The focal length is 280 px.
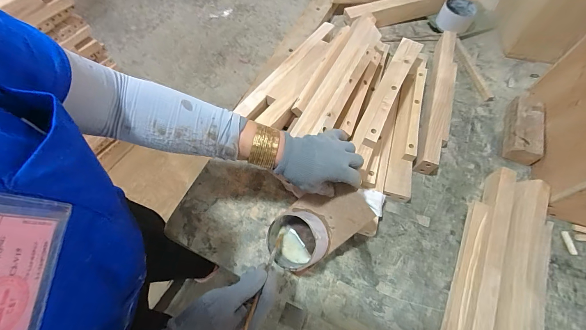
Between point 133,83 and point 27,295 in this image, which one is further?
point 133,83

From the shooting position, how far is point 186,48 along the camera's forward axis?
188.4 cm

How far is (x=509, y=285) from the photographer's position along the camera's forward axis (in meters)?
0.425

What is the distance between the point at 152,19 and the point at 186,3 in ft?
1.031

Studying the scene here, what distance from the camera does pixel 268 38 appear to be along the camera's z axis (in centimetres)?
186.8

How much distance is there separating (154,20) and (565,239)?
8.027 ft

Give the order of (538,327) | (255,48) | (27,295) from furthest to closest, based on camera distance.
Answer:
1. (255,48)
2. (538,327)
3. (27,295)

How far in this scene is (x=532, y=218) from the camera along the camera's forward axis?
472mm

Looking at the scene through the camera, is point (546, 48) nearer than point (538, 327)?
No

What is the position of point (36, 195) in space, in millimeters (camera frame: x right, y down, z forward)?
(-170, 21, 184)

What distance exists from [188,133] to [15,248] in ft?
0.616

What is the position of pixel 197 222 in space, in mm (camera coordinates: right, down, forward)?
(-169, 101, 490)

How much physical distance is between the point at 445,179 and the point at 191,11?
223.5 centimetres

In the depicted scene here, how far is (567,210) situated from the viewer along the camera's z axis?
1.565 ft

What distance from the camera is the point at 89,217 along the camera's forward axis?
23.0 centimetres

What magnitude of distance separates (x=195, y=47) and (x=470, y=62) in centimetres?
170.4

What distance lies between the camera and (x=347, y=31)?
0.563 meters

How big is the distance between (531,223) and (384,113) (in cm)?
31.0

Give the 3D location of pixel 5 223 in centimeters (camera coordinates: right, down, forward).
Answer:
(-17.1, 3.5, 16.4)

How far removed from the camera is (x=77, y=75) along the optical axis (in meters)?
0.274

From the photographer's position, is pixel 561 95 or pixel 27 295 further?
pixel 561 95

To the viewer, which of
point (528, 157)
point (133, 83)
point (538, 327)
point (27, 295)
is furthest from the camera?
point (528, 157)

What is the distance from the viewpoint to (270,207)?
503mm
